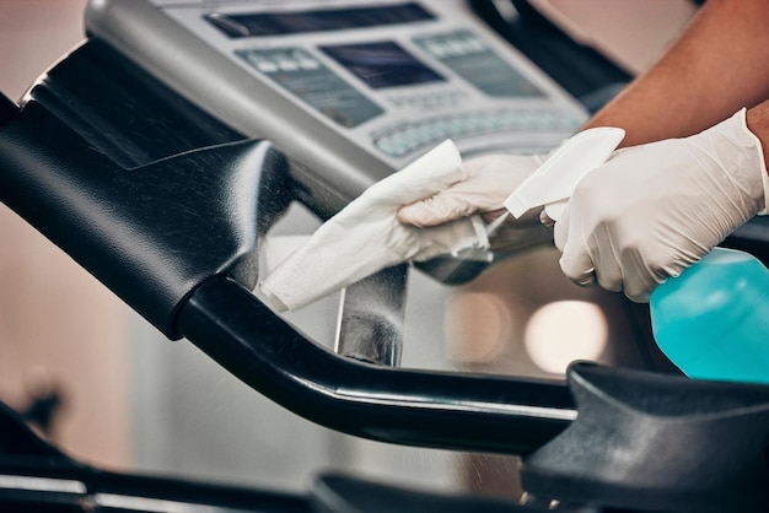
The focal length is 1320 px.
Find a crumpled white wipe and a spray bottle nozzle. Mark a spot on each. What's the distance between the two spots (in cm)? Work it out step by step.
Crumpled white wipe: pixel (375, 233), depth ≈ 87.8 cm
Spray bottle nozzle: pixel (564, 172), depth ≈ 86.3 cm
Difference across the image ≈ 13.0 cm
Depth difference = 87.8 − 86.3 = 1.5 cm
Straight-line distance = √(difference across the image² + depth difference²) = √(13.0² + 1.5²) = 13.1 cm
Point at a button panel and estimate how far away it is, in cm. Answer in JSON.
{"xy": [468, 129], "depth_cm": 111.3}
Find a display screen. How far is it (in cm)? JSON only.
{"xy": [382, 64], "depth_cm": 114.3}
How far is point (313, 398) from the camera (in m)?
0.76
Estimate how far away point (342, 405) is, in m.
0.75
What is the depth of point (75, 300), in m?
0.91
